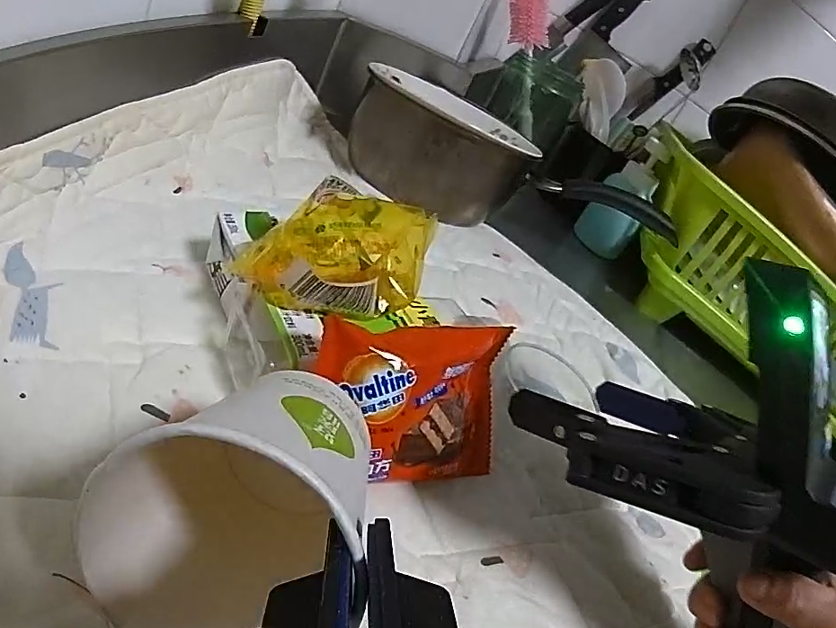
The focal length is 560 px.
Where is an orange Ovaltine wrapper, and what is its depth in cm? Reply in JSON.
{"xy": [415, 404], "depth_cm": 24.4}
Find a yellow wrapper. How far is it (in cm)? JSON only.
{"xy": [339, 255], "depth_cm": 23.8}
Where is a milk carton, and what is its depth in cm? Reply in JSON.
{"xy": [226, 255], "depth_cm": 29.5}
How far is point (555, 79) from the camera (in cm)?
55.0
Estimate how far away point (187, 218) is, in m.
0.357
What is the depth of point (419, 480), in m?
0.279
